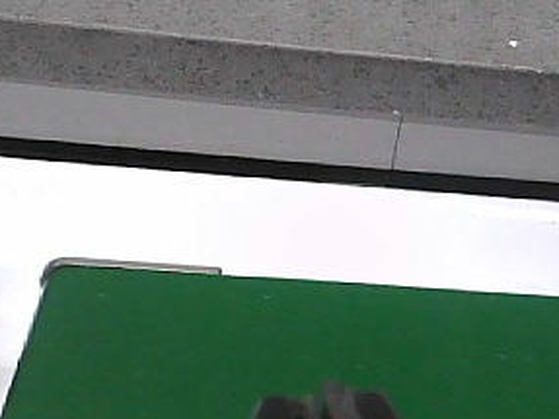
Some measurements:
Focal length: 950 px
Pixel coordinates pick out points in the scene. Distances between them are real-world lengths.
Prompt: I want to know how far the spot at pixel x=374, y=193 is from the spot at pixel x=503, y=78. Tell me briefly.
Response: Looks like 110 mm.

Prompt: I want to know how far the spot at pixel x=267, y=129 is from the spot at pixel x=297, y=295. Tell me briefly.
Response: Looks like 203 mm.

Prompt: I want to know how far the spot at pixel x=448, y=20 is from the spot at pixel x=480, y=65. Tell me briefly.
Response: Looks like 60 mm.

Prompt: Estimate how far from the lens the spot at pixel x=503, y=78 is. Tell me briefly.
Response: I'd say 571 mm.

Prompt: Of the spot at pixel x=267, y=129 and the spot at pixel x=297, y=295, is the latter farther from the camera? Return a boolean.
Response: false

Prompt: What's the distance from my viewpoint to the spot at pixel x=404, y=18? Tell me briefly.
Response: Approximately 608 mm.

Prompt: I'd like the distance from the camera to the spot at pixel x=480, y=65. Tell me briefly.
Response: I'd say 567 mm.

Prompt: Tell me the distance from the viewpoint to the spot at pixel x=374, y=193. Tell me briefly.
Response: Somewhere near 617 mm.

